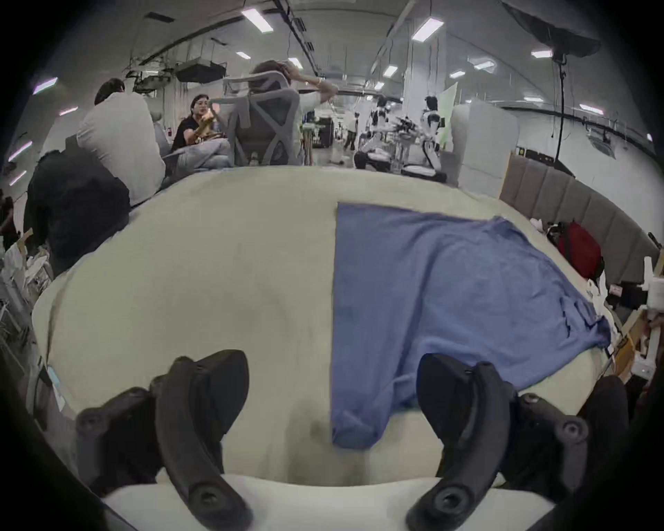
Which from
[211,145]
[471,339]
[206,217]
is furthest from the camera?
[211,145]

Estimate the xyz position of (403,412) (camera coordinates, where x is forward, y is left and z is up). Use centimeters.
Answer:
(12.8, -5.9, -12.2)

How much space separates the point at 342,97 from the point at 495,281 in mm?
7786

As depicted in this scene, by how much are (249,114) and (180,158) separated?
80.5 cm

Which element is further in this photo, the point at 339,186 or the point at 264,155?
the point at 264,155

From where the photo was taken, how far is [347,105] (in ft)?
17.71

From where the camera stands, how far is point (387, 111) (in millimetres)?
2898

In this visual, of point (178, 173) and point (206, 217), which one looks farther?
point (178, 173)

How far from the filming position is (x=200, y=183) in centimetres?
70.8

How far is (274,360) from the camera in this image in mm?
162

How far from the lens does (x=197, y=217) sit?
40.8 centimetres

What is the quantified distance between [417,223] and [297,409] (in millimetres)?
407

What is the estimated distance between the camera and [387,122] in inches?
112.83

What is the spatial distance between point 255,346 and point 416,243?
0.997 feet

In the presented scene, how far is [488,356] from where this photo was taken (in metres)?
0.16

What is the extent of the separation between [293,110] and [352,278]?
3.398 ft

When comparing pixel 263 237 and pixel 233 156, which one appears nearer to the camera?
pixel 263 237

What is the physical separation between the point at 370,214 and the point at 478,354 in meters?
0.34

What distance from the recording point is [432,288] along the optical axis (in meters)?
0.24

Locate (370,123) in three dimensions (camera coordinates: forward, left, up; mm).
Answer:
(3103, -726, 2750)

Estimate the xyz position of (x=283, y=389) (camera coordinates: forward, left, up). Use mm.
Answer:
(141, 41, -103)

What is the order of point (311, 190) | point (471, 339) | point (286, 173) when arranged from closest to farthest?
point (471, 339), point (311, 190), point (286, 173)

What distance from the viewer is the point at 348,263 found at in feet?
0.94
